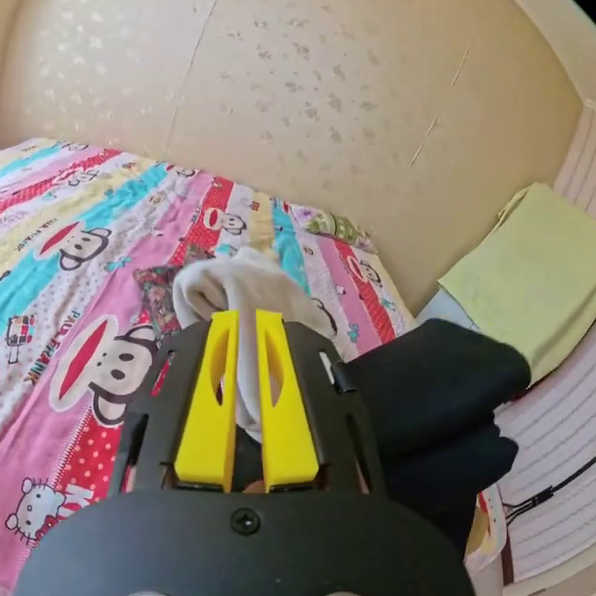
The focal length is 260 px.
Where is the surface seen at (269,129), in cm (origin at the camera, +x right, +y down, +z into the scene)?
(-10.7, -84.6, 115.4)

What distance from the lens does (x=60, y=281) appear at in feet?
1.206

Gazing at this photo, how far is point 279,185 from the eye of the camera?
1.336m

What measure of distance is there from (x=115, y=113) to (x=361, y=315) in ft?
4.971

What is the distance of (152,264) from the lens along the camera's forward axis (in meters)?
0.533

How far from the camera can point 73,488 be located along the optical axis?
16.4 cm

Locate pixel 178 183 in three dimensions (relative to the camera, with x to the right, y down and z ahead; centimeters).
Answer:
(-50.5, -52.3, 100.3)

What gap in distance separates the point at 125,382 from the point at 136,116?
137.9 centimetres

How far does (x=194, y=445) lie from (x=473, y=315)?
1.905 meters

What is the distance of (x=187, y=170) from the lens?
1.163 meters

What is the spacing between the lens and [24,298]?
0.295 metres

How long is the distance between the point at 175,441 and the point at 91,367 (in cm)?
37.1

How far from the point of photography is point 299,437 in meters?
0.065

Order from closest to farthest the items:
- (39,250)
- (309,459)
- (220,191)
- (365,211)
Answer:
(309,459)
(39,250)
(220,191)
(365,211)

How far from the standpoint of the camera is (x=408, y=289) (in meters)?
1.831

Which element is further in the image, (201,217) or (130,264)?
(201,217)

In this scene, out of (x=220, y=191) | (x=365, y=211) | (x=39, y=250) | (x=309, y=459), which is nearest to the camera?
(x=309, y=459)

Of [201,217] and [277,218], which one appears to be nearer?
[201,217]

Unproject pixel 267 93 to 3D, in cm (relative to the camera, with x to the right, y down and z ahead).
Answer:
(-9.6, -99.8, 104.1)

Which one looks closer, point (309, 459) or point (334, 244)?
point (309, 459)

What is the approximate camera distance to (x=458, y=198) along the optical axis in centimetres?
144.9

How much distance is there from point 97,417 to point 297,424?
13.40 inches

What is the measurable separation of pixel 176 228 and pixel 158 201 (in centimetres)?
19.4
